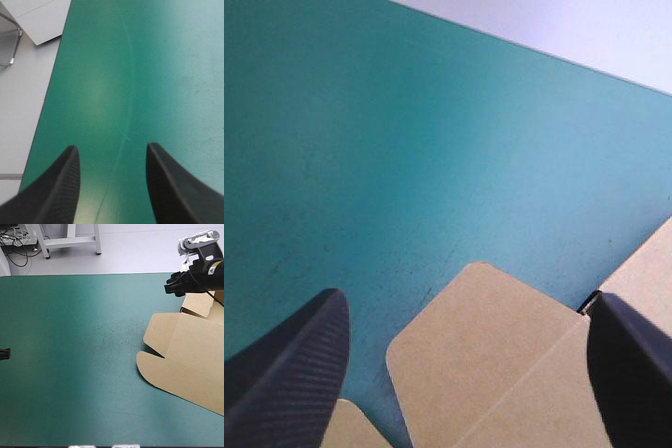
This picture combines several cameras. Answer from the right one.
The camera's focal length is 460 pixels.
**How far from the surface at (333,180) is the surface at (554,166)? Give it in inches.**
10.0 inches

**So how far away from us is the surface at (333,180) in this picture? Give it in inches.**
20.8 inches

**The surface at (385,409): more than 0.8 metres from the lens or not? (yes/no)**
No

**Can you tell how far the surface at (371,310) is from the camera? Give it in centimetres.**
47.0 centimetres

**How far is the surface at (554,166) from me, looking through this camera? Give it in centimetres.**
53.1 centimetres

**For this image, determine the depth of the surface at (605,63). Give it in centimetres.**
58.7 centimetres

